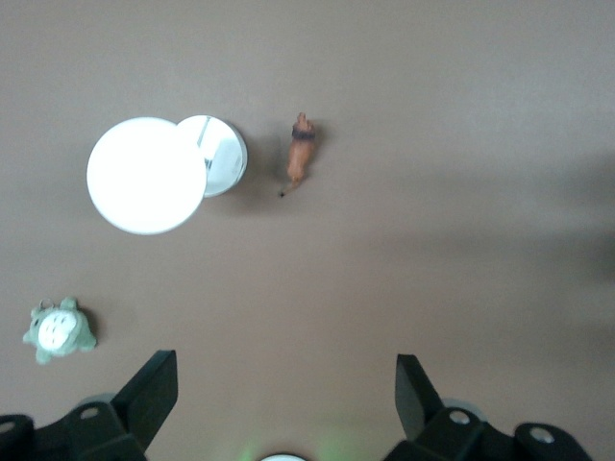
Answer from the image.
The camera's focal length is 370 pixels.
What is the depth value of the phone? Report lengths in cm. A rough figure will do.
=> No phone in this image.
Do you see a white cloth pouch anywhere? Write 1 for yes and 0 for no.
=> 0
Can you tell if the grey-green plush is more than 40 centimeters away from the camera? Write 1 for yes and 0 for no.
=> 1
